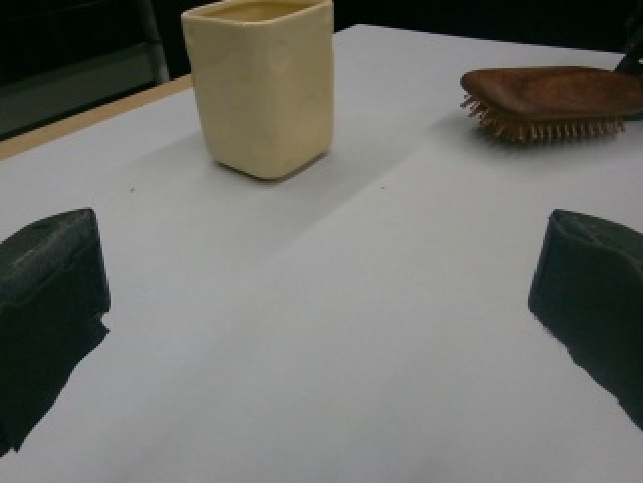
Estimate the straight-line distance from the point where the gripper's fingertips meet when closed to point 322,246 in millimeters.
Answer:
155

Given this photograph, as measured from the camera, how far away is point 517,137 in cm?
35.2

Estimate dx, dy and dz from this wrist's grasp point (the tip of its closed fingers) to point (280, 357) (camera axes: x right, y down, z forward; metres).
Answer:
(-0.016, 0.058, 0.092)

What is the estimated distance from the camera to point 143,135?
0.397 m

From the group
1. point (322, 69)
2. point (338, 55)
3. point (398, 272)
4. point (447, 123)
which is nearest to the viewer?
point (398, 272)

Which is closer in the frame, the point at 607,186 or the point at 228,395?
the point at 228,395

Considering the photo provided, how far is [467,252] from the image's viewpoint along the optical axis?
25.7cm

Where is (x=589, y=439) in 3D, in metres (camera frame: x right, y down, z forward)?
(0.101, 0.075, 0.171)

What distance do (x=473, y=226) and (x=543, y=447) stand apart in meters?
0.140

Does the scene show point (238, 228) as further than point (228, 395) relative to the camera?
Yes

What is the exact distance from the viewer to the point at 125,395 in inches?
7.19

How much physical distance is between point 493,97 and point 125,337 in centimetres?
30.5

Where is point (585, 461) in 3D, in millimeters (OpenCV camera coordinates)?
(95, 80, 164)

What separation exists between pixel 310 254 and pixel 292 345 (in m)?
0.067

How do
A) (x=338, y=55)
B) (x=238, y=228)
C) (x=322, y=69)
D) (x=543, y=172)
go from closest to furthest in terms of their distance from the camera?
(x=238, y=228) < (x=322, y=69) < (x=543, y=172) < (x=338, y=55)

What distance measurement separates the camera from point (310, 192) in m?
0.312

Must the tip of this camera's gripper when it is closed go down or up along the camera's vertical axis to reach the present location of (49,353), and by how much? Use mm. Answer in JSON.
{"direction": "down", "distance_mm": 23}

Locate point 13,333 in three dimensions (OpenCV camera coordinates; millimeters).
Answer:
(-46, 14, 62)

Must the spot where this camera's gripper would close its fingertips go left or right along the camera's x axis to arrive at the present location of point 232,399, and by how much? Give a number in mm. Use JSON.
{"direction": "left", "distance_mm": 35}

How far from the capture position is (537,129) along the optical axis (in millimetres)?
348

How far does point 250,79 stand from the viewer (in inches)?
10.61

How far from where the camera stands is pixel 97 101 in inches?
63.73

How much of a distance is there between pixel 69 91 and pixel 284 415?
5.698 feet

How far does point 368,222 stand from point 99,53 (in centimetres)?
173.6

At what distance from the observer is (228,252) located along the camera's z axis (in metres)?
0.260

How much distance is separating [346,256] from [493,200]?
115 mm

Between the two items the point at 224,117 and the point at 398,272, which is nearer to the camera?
the point at 398,272
